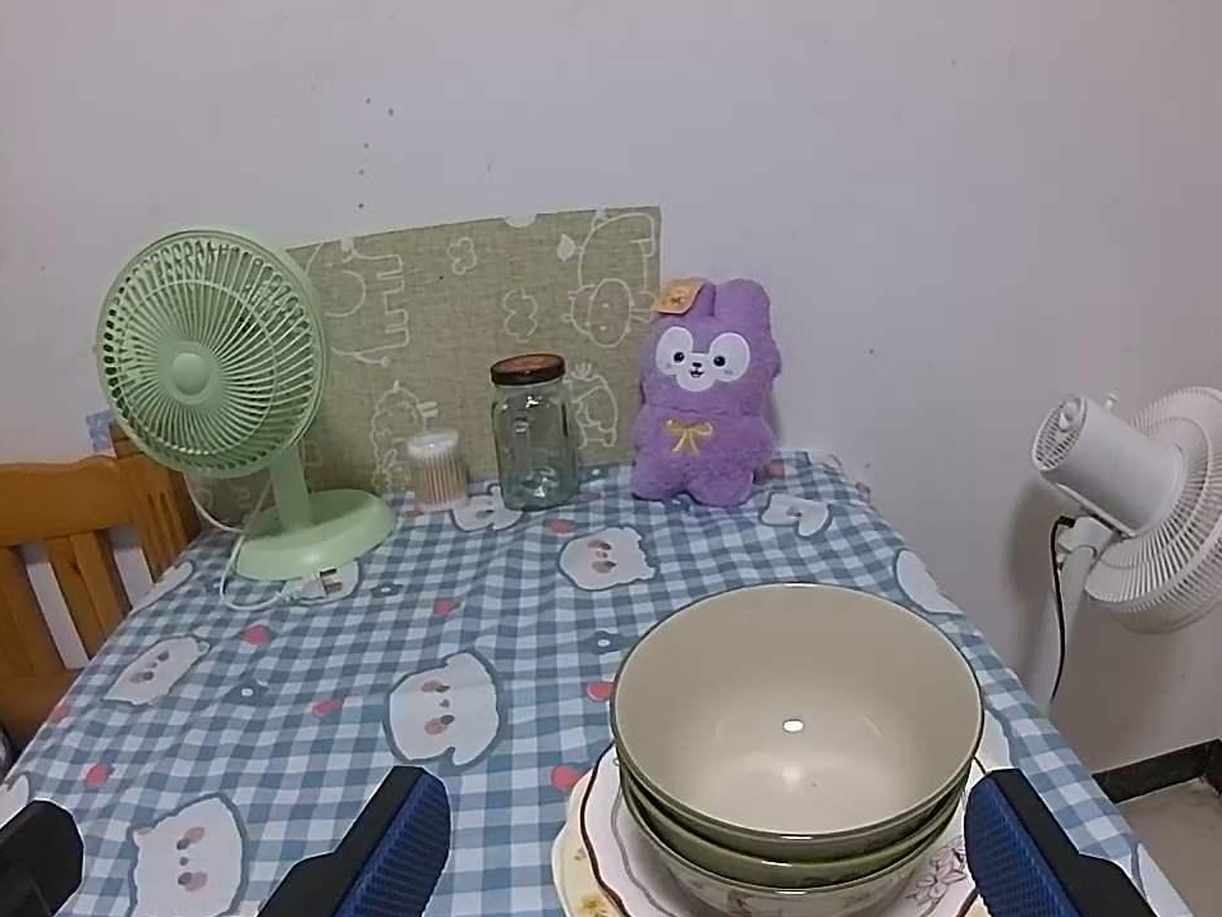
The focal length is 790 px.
Which side edge of the image is the purple plush toy not nearer to than the white fan, right or left? right
In standard image pixel coordinates, would the check x(the white fan) < x(the purple plush toy) pass? no
